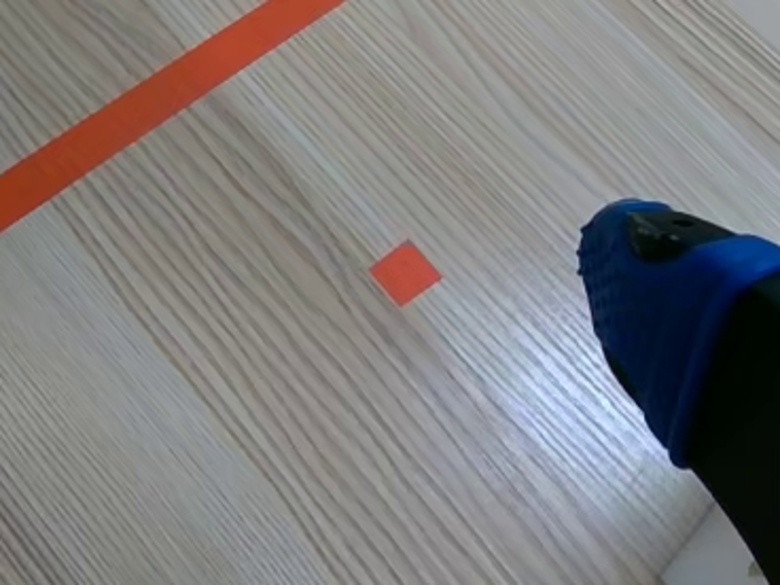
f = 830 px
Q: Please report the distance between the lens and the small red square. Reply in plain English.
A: 31 centimetres.
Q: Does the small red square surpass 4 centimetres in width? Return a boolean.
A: False
